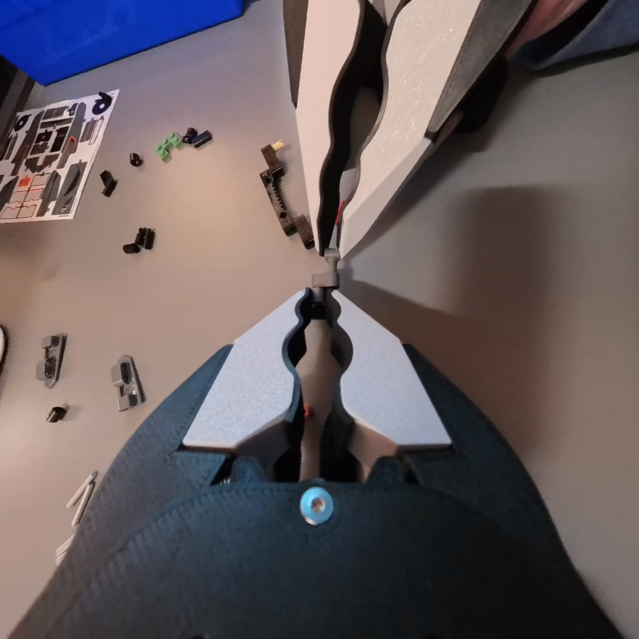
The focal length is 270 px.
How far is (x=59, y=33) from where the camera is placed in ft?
0.867

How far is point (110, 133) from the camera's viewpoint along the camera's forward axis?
0.259 m

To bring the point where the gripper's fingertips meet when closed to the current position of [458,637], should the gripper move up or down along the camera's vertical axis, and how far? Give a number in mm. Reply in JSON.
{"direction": "down", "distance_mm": 58}

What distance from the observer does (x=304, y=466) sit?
14.1 centimetres

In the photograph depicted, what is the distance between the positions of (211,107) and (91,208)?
0.453ft

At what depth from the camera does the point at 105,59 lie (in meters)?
0.287

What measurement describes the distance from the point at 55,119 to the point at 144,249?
236 millimetres

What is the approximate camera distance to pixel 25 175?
27.9cm

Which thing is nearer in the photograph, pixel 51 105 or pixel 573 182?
pixel 573 182

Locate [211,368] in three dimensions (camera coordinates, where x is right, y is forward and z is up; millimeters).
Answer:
(-34, 84, -16)

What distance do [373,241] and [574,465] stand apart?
141 millimetres

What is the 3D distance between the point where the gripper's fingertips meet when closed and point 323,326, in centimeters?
2.1

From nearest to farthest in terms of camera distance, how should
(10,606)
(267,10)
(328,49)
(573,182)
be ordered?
(328,49)
(573,182)
(10,606)
(267,10)

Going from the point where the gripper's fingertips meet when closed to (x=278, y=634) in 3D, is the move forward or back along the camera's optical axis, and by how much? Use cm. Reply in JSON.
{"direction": "back", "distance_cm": 11.5}

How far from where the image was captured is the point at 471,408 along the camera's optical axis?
0.072 metres

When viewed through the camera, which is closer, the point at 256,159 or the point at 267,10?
the point at 256,159

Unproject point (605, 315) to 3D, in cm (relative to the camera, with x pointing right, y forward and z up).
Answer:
(13.2, 12.3, 0.2)

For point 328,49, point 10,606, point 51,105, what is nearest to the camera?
point 328,49

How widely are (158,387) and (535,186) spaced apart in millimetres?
253

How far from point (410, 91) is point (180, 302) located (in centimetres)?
17.4

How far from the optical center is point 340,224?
130 millimetres

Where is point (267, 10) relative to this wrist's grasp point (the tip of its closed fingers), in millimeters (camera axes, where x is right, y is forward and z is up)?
(-47, 93, 267)

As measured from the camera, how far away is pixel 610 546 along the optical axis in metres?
0.104

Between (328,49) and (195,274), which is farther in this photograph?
(195,274)

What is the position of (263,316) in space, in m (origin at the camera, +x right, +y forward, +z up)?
(-0.036, 0.169, 0.002)

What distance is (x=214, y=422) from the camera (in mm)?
68

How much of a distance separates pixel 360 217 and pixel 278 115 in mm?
147
